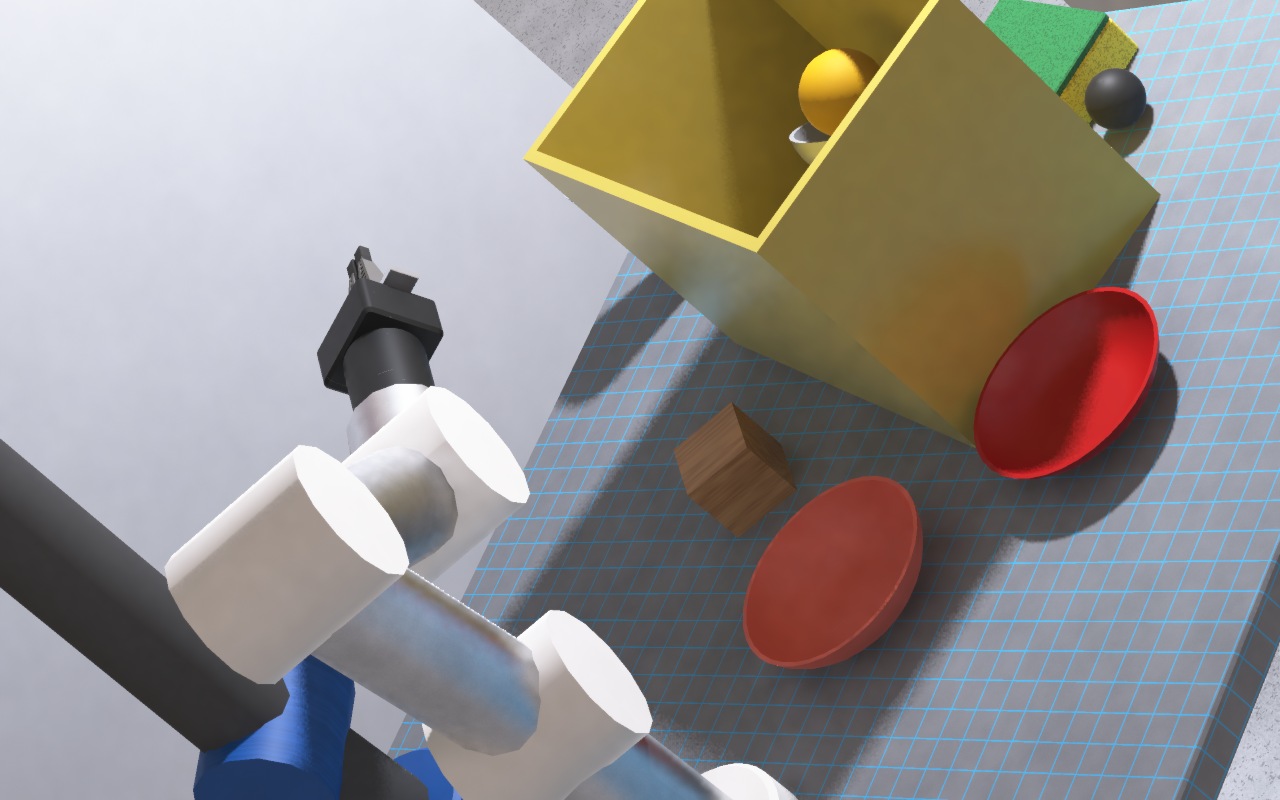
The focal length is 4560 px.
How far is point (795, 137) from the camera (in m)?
2.946
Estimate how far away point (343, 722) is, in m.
2.934
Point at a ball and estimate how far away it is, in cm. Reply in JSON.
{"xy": [834, 86], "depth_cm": 287.2}
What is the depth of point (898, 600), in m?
2.778
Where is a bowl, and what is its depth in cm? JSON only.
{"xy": [1068, 384], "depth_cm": 282.8}
